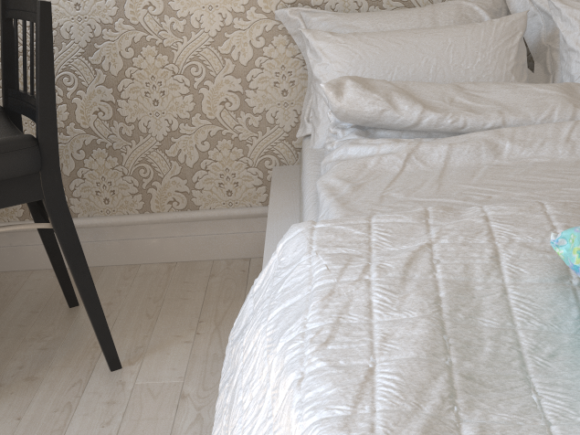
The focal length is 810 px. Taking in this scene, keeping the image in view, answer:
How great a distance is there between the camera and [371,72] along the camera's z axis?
1894mm

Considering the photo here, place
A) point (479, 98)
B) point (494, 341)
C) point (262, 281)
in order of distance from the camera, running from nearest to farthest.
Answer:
point (494, 341) → point (262, 281) → point (479, 98)

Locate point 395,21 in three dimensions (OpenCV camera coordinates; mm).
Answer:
(267, -494, 2023)

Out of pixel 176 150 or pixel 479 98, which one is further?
pixel 176 150

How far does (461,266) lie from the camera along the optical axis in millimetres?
1031

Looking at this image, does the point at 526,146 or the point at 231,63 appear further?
the point at 231,63

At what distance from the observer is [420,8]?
6.74ft

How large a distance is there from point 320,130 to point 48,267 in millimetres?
1032

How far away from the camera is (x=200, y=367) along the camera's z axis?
1.87 metres

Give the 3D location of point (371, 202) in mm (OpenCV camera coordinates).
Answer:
(142, -27, 1431)

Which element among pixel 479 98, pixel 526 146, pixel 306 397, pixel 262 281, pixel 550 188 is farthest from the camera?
pixel 479 98

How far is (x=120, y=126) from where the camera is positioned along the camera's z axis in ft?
7.55

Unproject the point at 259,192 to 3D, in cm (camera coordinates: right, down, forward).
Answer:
(-9, -7, 237)

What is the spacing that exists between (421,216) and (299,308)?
0.26 m

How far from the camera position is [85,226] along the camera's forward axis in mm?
2395

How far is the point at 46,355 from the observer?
197cm

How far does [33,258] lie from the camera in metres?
2.44

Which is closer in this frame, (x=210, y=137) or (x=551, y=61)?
(x=551, y=61)

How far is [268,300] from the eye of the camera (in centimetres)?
111

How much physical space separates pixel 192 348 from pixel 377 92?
0.76 m

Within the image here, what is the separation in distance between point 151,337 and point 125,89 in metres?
0.72

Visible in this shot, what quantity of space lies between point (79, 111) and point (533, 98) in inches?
49.3

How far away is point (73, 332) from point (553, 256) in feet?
4.53
